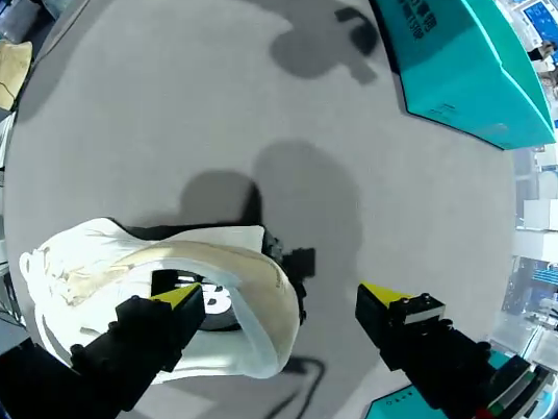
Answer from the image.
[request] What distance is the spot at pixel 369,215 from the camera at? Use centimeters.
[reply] 20.7cm
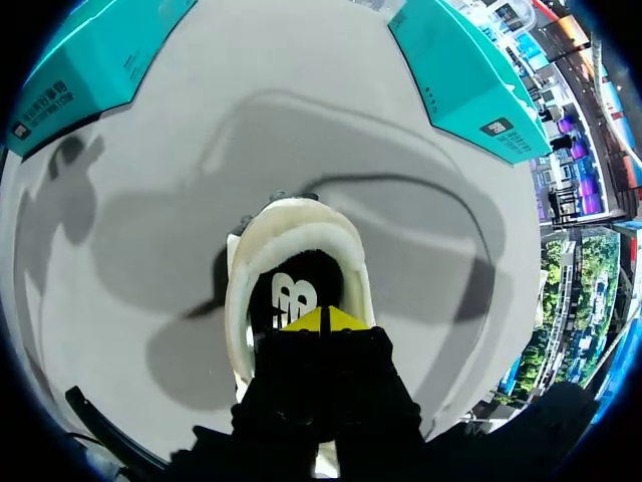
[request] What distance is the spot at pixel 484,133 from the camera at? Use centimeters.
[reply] 26.2cm
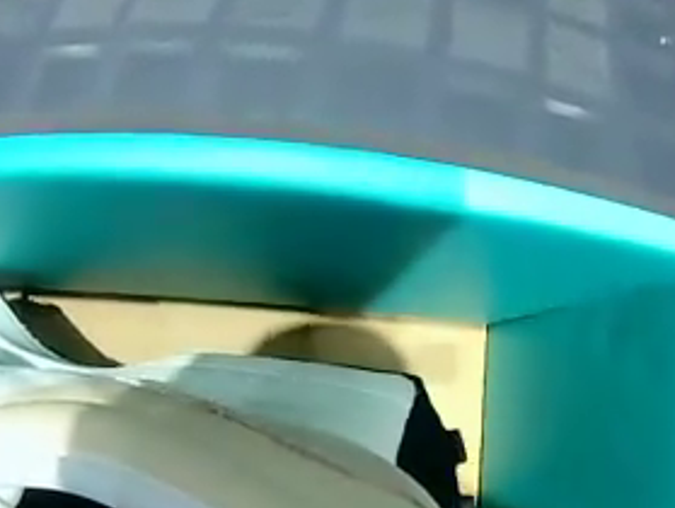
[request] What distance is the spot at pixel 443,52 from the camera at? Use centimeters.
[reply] 25.7cm
